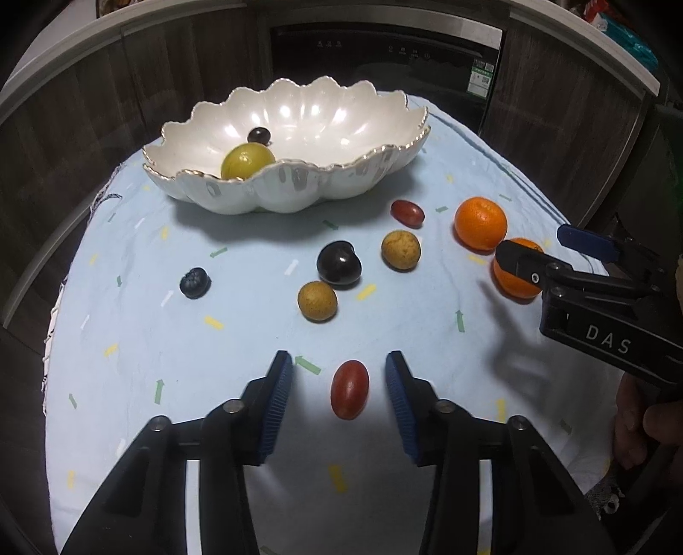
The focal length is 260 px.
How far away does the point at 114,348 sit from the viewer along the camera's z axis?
13.7cm

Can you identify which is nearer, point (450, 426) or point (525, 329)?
point (450, 426)

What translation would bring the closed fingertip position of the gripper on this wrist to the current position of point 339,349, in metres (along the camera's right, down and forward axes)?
(0.002, -0.002, 0.015)

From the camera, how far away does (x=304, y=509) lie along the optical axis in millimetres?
95

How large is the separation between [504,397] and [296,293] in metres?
0.147

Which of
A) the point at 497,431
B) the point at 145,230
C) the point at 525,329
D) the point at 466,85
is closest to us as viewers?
the point at 497,431

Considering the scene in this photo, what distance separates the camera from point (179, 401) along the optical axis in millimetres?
124

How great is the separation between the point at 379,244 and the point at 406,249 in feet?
0.104

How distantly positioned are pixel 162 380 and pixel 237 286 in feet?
0.267

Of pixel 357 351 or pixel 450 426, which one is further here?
pixel 357 351

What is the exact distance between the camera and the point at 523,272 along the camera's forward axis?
0.376ft

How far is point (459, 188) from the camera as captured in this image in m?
0.233

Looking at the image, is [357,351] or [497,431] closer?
[497,431]

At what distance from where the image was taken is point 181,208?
21.7 centimetres

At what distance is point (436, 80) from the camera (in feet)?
1.261

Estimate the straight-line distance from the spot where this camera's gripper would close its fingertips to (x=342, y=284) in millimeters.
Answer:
50

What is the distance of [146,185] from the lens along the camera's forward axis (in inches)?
9.68

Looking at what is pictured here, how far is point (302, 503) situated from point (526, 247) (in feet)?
0.582

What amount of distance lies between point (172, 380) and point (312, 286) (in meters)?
0.105

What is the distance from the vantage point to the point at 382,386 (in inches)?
5.23

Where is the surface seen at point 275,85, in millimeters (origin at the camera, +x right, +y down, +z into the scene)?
(-86, -290, 277)

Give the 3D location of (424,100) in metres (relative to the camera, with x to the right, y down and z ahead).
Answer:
(0.161, -0.349, 0.367)

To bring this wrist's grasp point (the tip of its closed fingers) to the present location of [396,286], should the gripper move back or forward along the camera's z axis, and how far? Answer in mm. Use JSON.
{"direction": "forward", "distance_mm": 38}

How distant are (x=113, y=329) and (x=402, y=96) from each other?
36.2cm

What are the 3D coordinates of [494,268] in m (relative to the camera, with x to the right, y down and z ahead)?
(0.114, -0.017, 0.165)

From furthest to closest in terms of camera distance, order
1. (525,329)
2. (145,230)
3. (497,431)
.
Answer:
(145,230) > (525,329) > (497,431)

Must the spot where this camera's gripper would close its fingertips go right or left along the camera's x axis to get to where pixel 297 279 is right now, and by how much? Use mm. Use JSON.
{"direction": "left", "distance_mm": 26}
